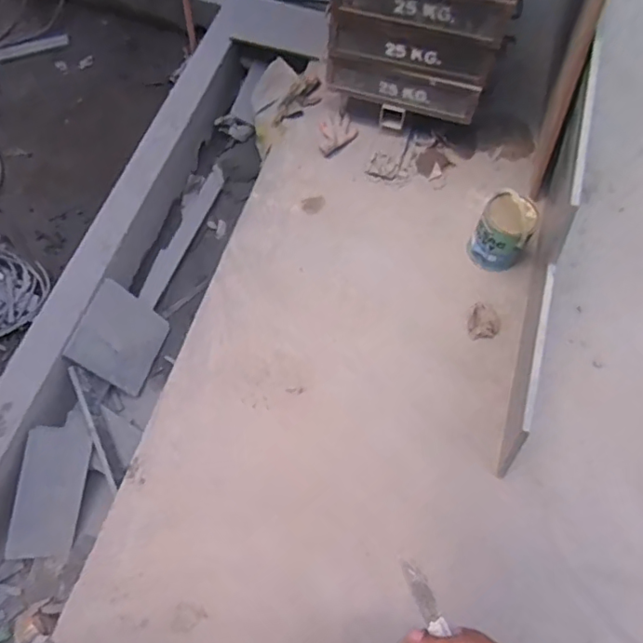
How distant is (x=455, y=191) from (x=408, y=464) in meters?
0.972

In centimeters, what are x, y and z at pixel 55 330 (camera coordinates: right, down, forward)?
(-76.2, 2.9, 155.2)

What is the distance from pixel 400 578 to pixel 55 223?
1.629m

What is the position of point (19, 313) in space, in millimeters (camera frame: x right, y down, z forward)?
(-946, -24, 1699)

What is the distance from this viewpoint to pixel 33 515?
1.402 metres

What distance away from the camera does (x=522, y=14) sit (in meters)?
1.796

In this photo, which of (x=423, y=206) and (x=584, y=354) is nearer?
(x=584, y=354)

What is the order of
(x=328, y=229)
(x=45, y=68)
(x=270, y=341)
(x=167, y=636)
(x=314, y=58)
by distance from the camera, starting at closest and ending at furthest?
(x=167, y=636)
(x=270, y=341)
(x=328, y=229)
(x=314, y=58)
(x=45, y=68)

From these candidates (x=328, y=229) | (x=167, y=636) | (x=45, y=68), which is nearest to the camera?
(x=167, y=636)

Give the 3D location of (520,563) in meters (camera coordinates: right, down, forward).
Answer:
(0.534, 0.648, 1.408)

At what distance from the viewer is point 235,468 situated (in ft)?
4.562

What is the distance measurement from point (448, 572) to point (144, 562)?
0.765m

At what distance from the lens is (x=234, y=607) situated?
1261mm

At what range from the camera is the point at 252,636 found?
1243 millimetres

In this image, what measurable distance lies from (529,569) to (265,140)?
1.639 metres

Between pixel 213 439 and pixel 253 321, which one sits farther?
pixel 253 321

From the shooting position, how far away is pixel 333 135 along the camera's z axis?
1934 mm

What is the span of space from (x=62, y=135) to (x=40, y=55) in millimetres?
392

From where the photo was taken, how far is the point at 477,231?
1690 millimetres

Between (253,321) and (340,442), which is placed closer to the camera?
(340,442)

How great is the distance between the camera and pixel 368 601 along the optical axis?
51.60 inches

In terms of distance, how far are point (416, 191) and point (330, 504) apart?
3.597 feet

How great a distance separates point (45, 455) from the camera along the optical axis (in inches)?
56.22
